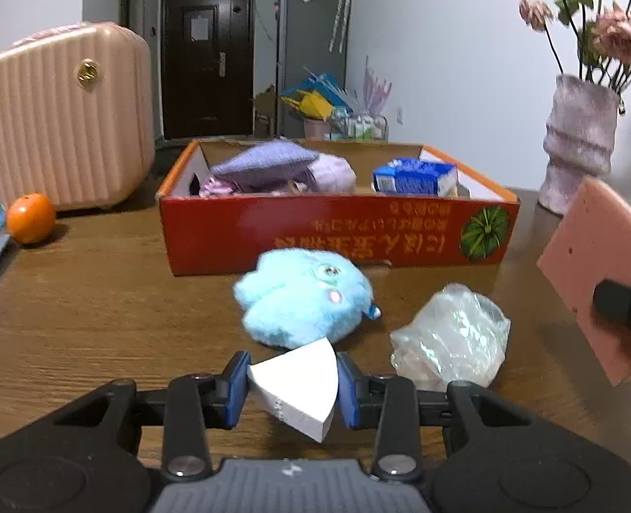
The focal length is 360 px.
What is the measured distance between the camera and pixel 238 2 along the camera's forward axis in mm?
3658

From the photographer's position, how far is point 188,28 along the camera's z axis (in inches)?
145.82

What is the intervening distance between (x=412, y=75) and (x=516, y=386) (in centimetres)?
173.3

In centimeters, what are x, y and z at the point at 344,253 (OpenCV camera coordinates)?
(2.5, -0.3, 30.6)

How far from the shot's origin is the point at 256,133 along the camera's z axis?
4419 mm

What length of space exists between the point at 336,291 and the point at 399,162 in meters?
0.21

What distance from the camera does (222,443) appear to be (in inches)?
6.36

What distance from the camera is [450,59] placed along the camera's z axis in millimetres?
1236

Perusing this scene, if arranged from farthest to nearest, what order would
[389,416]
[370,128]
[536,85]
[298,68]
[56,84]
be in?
[298,68] → [370,128] → [536,85] → [56,84] → [389,416]

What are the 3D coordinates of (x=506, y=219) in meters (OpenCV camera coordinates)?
(0.188, -0.038, 0.319)

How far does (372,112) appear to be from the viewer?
217.7cm

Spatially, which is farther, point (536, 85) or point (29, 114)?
point (536, 85)

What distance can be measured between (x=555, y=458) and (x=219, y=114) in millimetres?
4901

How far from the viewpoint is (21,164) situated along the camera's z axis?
334 mm

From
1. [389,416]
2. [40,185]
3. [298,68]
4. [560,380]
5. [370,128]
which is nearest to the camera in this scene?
[389,416]

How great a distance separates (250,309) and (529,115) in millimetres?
1020

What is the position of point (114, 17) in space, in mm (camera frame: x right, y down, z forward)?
(-1712, -2137, 2288)

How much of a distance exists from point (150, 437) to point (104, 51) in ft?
1.26

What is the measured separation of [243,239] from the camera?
11.12 inches

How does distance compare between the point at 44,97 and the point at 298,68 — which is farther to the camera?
the point at 298,68

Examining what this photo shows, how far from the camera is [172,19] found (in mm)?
3597

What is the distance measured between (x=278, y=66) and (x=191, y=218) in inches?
112.60

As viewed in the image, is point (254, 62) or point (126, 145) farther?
point (254, 62)
